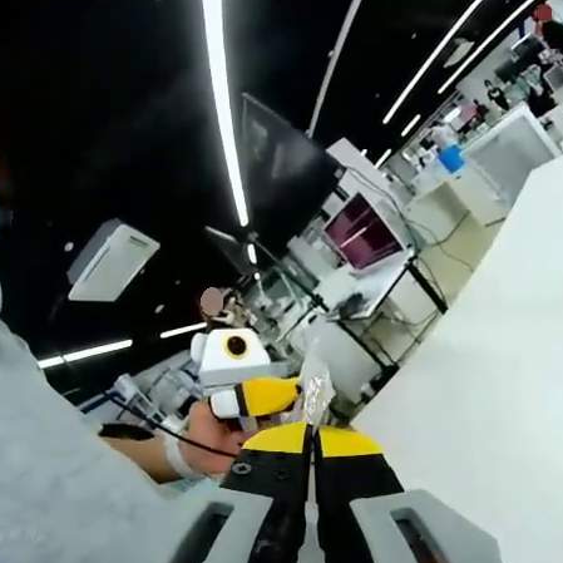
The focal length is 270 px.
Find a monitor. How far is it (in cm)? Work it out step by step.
Location: (359, 232)
Edges: (341, 210), (379, 259)
Size in the image = √((379 - 341)² + (259 - 210)²) = 62 px
Real size ≈ 20.7 cm
Distance from the camera = focal length · real size / size in the image = 270 · 20.7 / 62 = 90.1 cm
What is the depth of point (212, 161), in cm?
251.8
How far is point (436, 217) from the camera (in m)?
3.203
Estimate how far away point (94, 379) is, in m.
3.417
